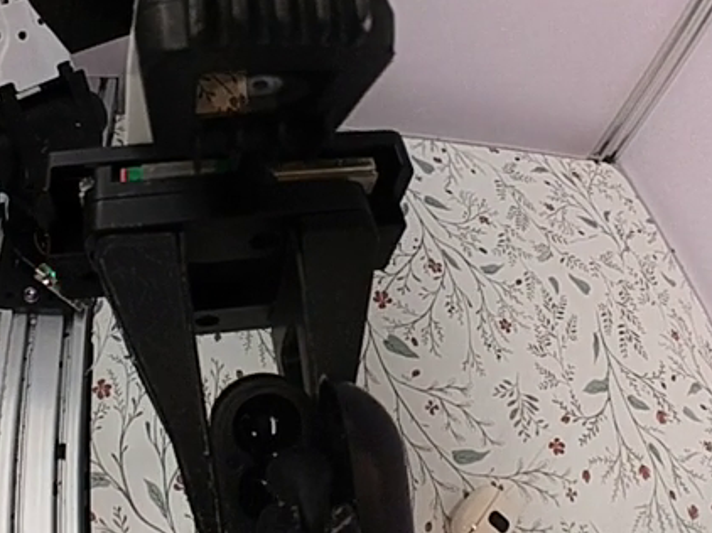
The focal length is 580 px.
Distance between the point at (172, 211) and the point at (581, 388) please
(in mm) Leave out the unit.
491
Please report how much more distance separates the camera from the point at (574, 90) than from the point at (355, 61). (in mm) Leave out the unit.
689
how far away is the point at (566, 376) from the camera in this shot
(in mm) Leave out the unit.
524
